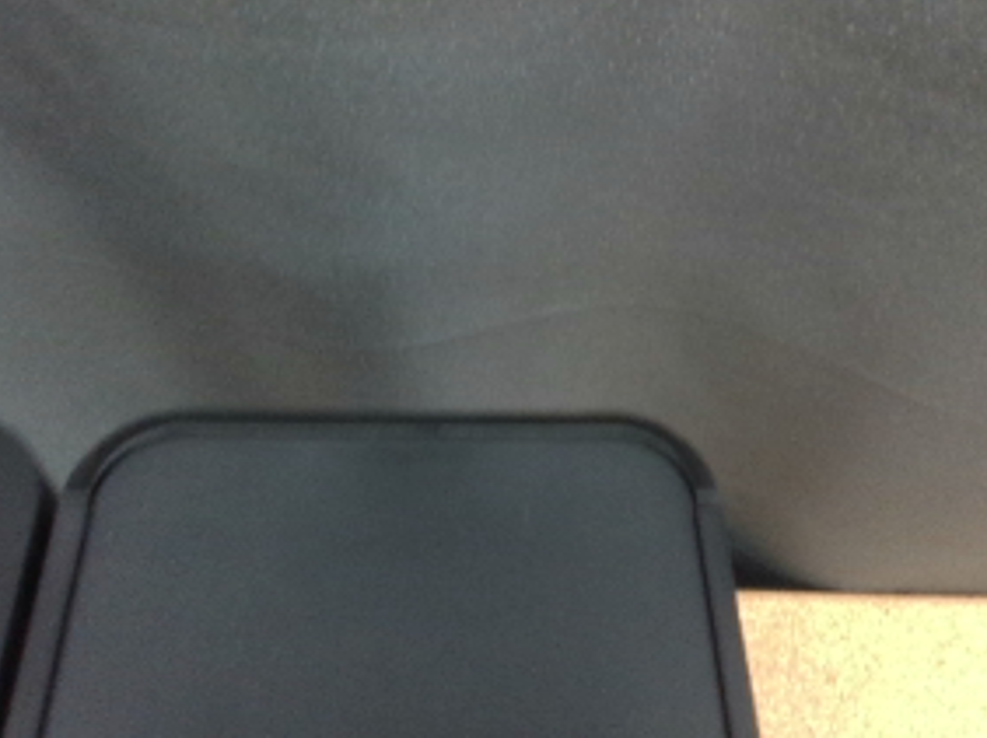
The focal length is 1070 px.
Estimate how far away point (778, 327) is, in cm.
35.8
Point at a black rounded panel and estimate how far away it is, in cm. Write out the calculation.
Pixel: (379, 582)
Endpoints: (43, 575), (733, 575)
Span in the image = 733 - 43 = 690 px
Actual span ≈ 11.9 cm
Distance from the camera = focal length · actual span / span in the image = 1070 · 11.9 / 690 = 18.5 cm
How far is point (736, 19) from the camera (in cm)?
25.6
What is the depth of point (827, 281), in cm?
33.1
